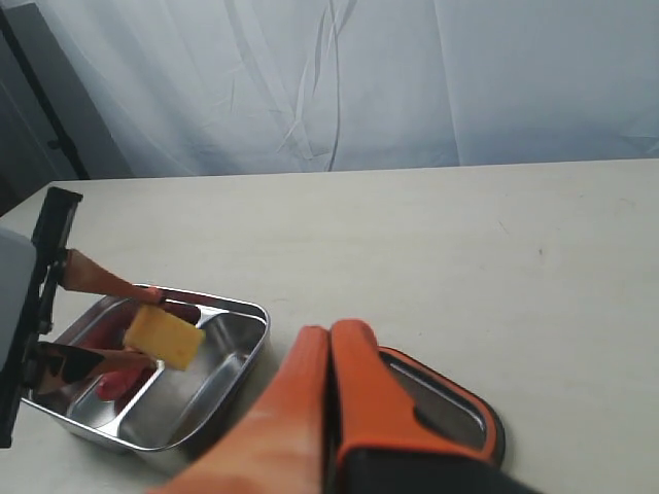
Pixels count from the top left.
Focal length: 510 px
Give the depth of the cheese at (163, 337) relative to the camera.
0.420m

Estimate the distance between the camera and the spot at pixel (622, 421).
0.357m

Work out how far the spot at pixel (421, 358) is from the camera's viewpoint.
0.447m

